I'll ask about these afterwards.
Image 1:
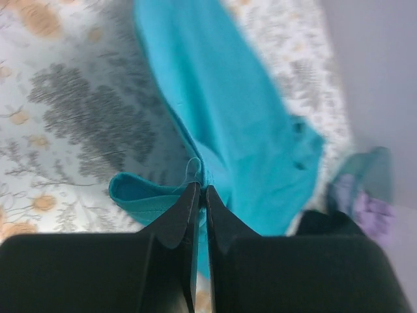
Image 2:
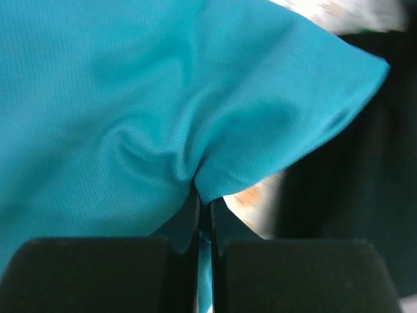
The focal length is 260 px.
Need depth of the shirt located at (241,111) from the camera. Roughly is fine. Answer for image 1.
16 in or so.
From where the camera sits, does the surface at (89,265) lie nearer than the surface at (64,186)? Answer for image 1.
yes
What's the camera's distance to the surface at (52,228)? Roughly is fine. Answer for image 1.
It's 11 in away.
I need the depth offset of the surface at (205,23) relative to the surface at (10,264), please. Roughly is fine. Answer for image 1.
The surface at (205,23) sits 12 in further back.
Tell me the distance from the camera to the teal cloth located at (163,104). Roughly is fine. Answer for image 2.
The camera is 5 in from the teal cloth located at (163,104).
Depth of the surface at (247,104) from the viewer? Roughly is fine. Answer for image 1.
That's 16 in.
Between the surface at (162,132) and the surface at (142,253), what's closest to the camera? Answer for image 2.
Should be the surface at (142,253).
